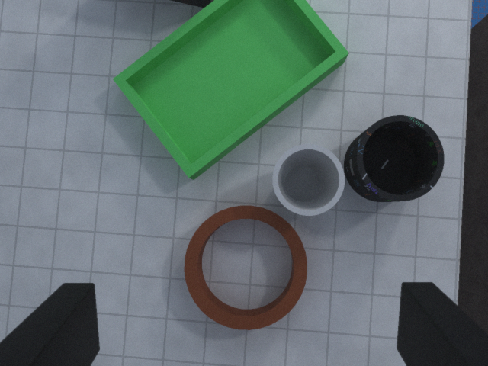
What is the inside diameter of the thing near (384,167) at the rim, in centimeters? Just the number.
5.3

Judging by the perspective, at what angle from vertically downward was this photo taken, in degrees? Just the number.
4

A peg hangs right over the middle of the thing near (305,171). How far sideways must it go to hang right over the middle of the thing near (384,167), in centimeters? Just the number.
6.8

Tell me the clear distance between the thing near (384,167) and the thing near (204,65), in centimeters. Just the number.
5.6

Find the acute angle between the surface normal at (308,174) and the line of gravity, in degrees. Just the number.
0

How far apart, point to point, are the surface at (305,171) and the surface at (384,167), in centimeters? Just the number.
6.5

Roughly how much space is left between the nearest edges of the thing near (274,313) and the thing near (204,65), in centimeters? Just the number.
3.5

